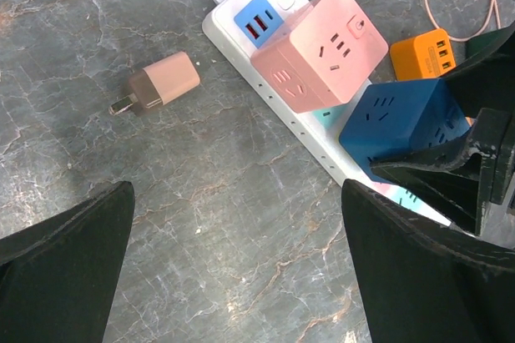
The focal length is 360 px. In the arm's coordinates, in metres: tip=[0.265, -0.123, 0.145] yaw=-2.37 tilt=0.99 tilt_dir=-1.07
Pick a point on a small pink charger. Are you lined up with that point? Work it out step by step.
Small pink charger: pixel (320, 57)
Where the gripper would land, going straight down: (169, 178)
Offset right in the picture ≈ 0.076 m
Offset up in the picture ≈ 0.078 m
Picture right, in the arm's axes = (cos(yaw), sin(yaw)) = (cos(-2.37), sin(-2.37)) = (-0.717, -0.697)
Picture up, in the arm's axes = (-sin(yaw), cos(yaw)) = (0.697, -0.717)
Move = offset right × picture right + offset up × picture up = 0.076 × (-0.717, -0.697) + 0.078 × (0.697, -0.717) = (0.000, -0.109) m
New position = tip + move = (0.265, -0.123) + (0.000, -0.109) = (0.265, -0.232) m
Length of the move = √(0.000² + (-0.109)²) = 0.109 m
Lined up (within 0.02 m)? 0.109 ≥ 0.02, so no
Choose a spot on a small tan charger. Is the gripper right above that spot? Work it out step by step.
Small tan charger: pixel (165, 80)
Where the gripper would land, going straight down: (169, 178)
Offset right in the picture ≈ -0.012 m
Offset up in the picture ≈ 0.066 m
Picture right, in the arm's axes = (cos(yaw), sin(yaw)) = (cos(-2.37), sin(-2.37)) = (-0.717, -0.697)
Picture up, in the arm's axes = (-sin(yaw), cos(yaw)) = (0.697, -0.717)
Move = offset right × picture right + offset up × picture up = -0.012 × (-0.717, -0.697) + 0.066 × (0.697, -0.717) = (0.055, -0.039) m
New position = tip + move = (0.265, -0.123) + (0.055, -0.039) = (0.320, -0.162) m
Length of the move = √(0.055² + (-0.039)²) = 0.067 m
Lined up (within 0.02 m)? 0.067 ≥ 0.02, so no
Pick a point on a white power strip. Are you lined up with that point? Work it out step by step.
White power strip: pixel (315, 126)
Where the gripper would land, going straight down: (169, 178)
Offset right in the picture ≈ 0.112 m
Offset up in the picture ≈ 0.042 m
Picture right, in the arm's axes = (cos(yaw), sin(yaw)) = (cos(-2.37), sin(-2.37)) = (-0.717, -0.697)
Picture up, in the arm's axes = (-sin(yaw), cos(yaw)) = (0.697, -0.717)
Move = offset right × picture right + offset up × picture up = 0.112 × (-0.717, -0.697) + 0.042 × (0.697, -0.717) = (-0.051, -0.108) m
New position = tip + move = (0.265, -0.123) + (-0.051, -0.108) = (0.214, -0.231) m
Length of the move = √((-0.051)² + (-0.108)²) = 0.119 m
Lined up (within 0.02 m)? 0.119 ≥ 0.02, so no
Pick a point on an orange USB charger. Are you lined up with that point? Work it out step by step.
Orange USB charger: pixel (421, 54)
Where the gripper would land, going straight down: (169, 178)
Offset right in the picture ≈ 0.232 m
Offset up in the picture ≈ 0.114 m
Picture right, in the arm's axes = (cos(yaw), sin(yaw)) = (cos(-2.37), sin(-2.37)) = (-0.717, -0.697)
Picture up, in the arm's axes = (-sin(yaw), cos(yaw)) = (0.697, -0.717)
Move = offset right × picture right + offset up × picture up = 0.232 × (-0.717, -0.697) + 0.114 × (0.697, -0.717) = (-0.087, -0.243) m
New position = tip + move = (0.265, -0.123) + (-0.087, -0.243) = (0.178, -0.366) m
Length of the move = √((-0.087)² + (-0.243)²) = 0.258 m
Lined up (within 0.02 m)? 0.258 ≥ 0.02, so no
